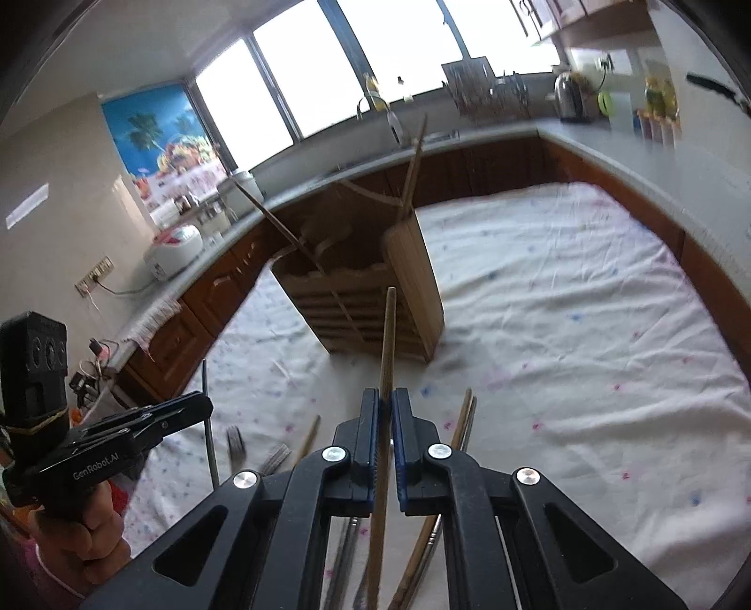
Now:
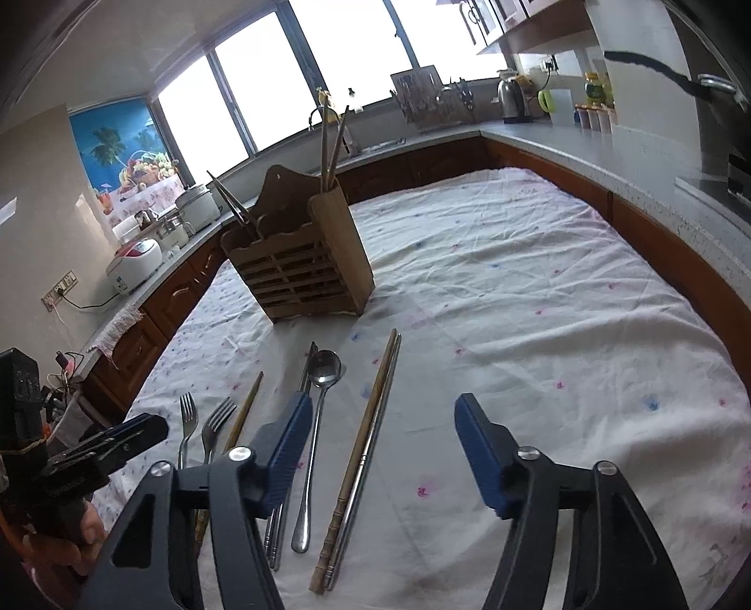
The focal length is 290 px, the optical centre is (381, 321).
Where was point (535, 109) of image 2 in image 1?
[592, 110]
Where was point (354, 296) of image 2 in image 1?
[424, 342]
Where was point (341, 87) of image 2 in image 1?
[390, 75]
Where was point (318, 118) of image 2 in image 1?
[366, 107]
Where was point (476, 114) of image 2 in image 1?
[531, 110]
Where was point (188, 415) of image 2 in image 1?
[235, 449]
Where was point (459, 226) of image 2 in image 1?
[533, 256]
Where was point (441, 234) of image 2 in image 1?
[515, 264]
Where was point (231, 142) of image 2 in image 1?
[274, 127]
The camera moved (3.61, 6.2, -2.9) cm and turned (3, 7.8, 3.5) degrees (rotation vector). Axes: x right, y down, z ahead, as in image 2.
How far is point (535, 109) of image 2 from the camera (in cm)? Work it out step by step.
Match in image 1: (592, 110)
Lens distortion: too large to triangulate
Estimated depth: about 101.9 cm
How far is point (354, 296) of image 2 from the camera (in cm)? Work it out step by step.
Match in image 1: (424, 342)
Lens distortion: small
Corrected for the turn = (424, 342) rotated by (-3, -7.8, -3.5) degrees = (386, 356)
Parallax in y = 356 - 296 = 60 px
Pixels from centre = 356 - 321 = 35 px
Depth = (focal length * move down - pixels from centre * move ahead) / parallax = (290 * 6.2 - 35 * (-2.9)) / 60 = (1798 - (-101.5)) / 60 = 1899.5 / 60 = 31.7 cm
